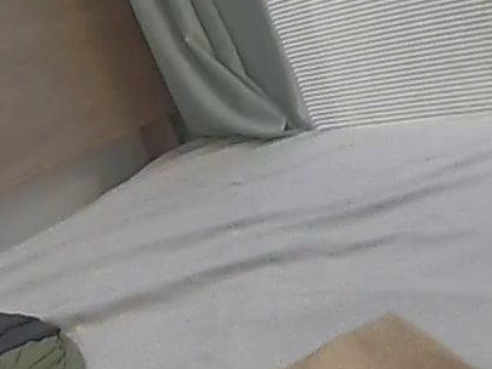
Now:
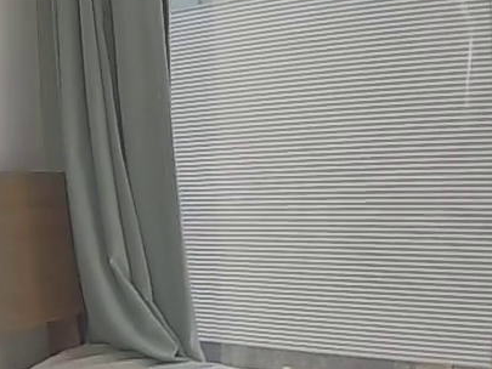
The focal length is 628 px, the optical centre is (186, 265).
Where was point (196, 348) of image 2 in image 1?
[307, 118]
